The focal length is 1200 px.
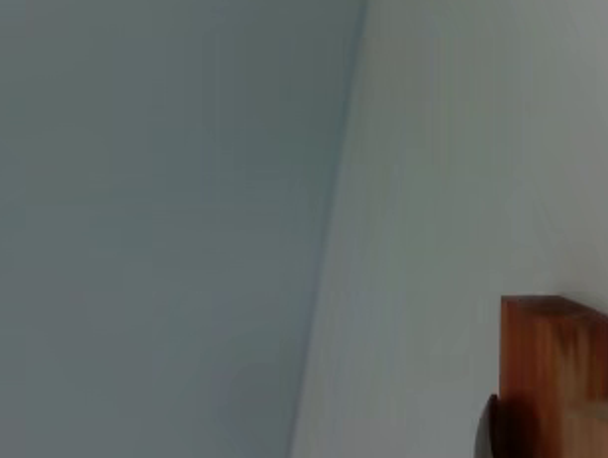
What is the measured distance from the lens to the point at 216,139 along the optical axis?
0.52 metres

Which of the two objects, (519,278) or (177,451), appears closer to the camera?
(519,278)

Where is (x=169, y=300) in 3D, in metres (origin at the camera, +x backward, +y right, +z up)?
(-0.560, -0.062, -0.033)

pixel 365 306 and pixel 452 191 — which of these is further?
pixel 365 306

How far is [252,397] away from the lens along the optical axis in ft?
1.96

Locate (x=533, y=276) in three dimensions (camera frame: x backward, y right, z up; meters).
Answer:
(-0.329, 0.062, -0.013)

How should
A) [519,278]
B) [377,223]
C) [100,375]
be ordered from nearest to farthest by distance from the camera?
[519,278], [377,223], [100,375]

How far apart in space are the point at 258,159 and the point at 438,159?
0.14 metres

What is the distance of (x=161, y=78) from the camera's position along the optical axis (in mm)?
505

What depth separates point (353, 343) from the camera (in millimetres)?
514

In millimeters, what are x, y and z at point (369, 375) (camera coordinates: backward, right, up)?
(-489, 26, -59)

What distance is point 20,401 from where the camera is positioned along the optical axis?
1.879ft

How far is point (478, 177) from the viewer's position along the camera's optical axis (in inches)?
14.58

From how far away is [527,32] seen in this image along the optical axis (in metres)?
0.33

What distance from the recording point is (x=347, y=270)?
0.52m

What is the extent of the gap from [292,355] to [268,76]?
5.85 inches

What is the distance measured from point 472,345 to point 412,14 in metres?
0.13

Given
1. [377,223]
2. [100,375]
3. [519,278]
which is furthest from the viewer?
[100,375]

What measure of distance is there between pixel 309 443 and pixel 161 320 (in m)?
0.10

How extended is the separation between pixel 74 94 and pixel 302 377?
0.616 ft

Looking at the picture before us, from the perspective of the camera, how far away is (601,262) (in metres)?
0.29

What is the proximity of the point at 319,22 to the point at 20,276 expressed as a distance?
17.5 cm

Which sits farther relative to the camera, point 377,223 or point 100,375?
point 100,375
